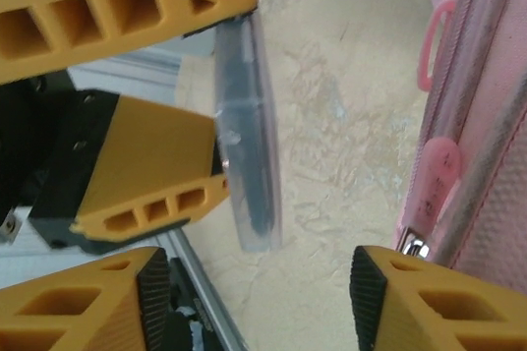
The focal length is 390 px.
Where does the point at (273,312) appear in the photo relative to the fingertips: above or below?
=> Below
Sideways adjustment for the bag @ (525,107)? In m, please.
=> Right 0.054 meters
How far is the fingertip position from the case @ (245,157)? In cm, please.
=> About 3.0 centimeters
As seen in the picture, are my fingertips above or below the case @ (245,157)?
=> Below
